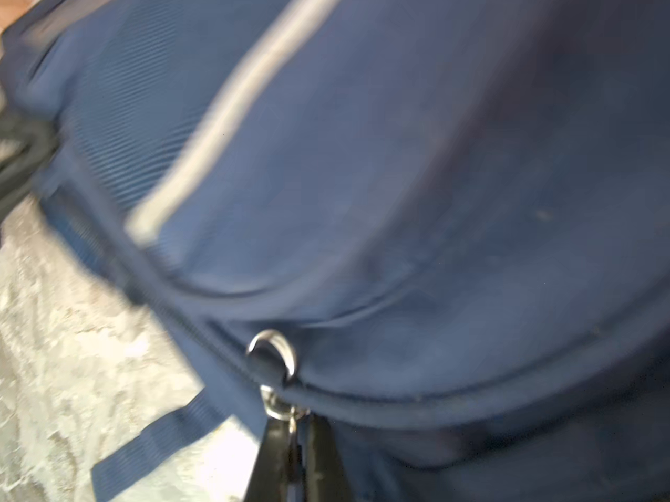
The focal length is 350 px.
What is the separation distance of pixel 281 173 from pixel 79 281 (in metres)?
0.315

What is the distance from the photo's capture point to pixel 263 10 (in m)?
0.090

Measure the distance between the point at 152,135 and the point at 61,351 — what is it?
285mm

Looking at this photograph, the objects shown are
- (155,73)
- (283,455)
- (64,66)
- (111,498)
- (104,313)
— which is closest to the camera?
(283,455)

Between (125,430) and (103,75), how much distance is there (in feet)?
0.758

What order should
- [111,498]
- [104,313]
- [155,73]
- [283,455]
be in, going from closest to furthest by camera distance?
[283,455], [155,73], [111,498], [104,313]

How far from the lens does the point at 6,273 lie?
33.7cm

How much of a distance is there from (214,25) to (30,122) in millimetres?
114

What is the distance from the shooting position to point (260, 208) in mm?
78

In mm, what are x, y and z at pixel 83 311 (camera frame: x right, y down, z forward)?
(-220, 49, 288)

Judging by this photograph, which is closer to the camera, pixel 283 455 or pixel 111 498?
pixel 283 455

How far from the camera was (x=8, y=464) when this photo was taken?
28.1 centimetres

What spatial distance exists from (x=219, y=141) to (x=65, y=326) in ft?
1.011

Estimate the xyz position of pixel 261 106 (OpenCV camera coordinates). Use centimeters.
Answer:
(-1.7, -3.2, 7.9)

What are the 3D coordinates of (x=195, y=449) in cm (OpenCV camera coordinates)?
(-9.2, 12.0, 22.8)

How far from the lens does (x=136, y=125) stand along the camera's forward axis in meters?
0.108

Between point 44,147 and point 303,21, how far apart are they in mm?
145

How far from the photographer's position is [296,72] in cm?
7.8

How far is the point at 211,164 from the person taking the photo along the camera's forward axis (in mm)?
85

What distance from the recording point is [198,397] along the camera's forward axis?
233 millimetres

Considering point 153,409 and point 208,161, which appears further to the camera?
point 153,409

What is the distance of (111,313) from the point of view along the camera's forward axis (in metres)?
0.276
